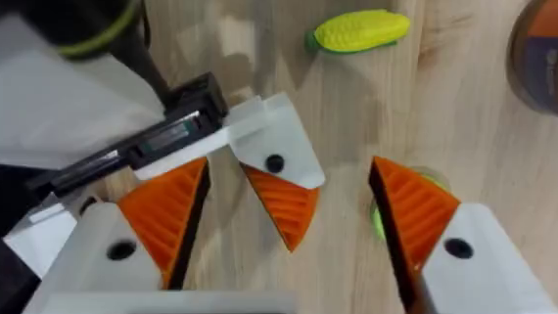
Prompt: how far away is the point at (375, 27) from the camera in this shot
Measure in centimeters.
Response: Roughly 30.3 cm

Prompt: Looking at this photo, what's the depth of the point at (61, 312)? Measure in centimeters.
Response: Roughly 9.6 cm

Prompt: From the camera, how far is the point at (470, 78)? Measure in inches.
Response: Roughly 13.7 in

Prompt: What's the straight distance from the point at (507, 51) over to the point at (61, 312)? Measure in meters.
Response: Roughly 0.392 m

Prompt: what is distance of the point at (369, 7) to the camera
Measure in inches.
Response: Roughly 12.7 in

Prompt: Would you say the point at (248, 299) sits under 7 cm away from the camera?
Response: No

